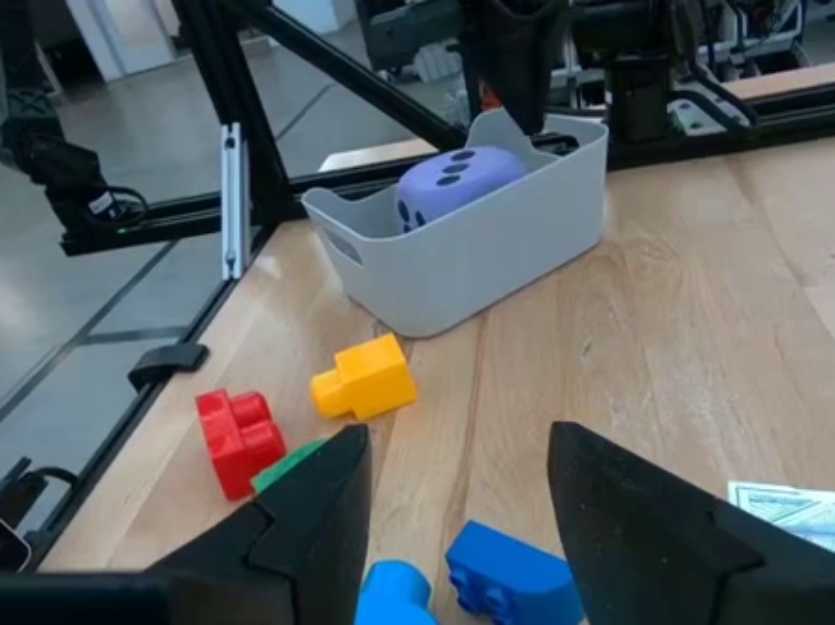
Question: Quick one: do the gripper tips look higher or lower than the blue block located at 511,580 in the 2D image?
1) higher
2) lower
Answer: 1

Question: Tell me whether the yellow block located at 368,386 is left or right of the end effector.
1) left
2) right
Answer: 1

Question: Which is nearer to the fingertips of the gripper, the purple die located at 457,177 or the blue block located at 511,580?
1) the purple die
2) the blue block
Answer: 2

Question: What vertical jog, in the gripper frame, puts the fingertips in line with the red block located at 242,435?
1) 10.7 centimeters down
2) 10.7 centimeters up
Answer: 1

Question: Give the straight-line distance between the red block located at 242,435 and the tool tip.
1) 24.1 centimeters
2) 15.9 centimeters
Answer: 1

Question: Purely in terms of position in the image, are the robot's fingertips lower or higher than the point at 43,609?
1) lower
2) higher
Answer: 2

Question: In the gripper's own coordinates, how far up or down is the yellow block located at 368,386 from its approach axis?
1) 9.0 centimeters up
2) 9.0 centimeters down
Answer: 2

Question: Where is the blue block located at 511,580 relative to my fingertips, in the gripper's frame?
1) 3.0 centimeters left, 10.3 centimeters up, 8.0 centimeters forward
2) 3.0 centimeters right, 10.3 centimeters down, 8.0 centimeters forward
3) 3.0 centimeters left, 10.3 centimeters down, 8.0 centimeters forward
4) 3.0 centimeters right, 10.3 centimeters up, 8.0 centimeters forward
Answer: 2

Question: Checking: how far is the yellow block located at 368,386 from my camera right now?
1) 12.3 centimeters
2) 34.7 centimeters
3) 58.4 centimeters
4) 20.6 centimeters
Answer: 2

